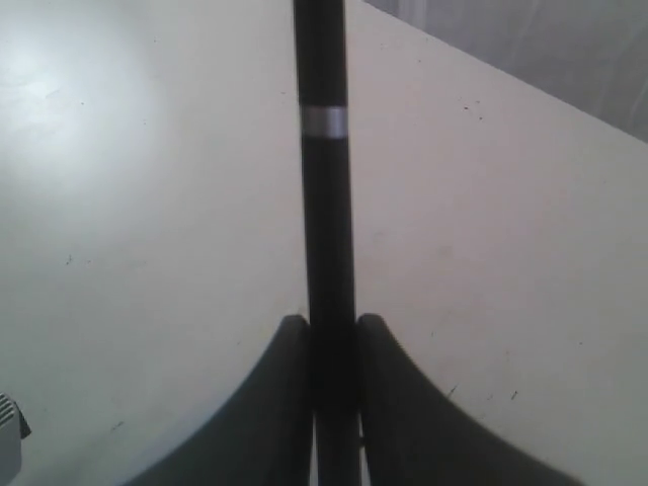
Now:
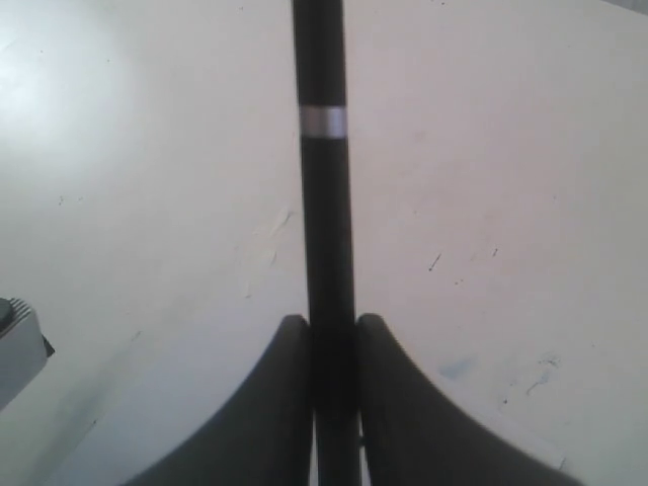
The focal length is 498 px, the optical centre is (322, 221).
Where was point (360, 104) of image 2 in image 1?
[397, 205]
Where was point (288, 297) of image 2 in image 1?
hidden
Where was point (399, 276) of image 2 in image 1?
hidden
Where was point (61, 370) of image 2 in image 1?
[39, 448]
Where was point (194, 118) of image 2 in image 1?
[228, 192]
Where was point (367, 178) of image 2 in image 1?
[394, 286]
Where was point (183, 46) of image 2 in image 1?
[229, 117]
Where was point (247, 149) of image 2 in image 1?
[275, 233]
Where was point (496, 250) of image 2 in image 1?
[526, 393]
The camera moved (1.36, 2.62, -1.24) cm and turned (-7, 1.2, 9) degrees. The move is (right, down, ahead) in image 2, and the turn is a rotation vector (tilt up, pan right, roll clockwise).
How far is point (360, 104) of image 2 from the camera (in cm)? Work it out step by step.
Match in image 1: (397, 205)
Lens distortion: small
Without the rotation = (397, 205) rotated by (7, -1.2, -9) degrees = (379, 133)
Disparity in y = 133 - 104 = 29 px
Pixels from centre = 133 - 221 = -88 px
Depth = (focal length * move down - pixels from centre * move ahead) / disparity = (498 * 2.62 - (-88) * (-1.24)) / 29 = (1304.76 - 109.12) / 29 = 1195.64 / 29 = 41.2 cm
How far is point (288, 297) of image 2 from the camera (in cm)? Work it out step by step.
Match in image 1: hidden, so can't triangulate
Depth by eye: about 31.8 cm
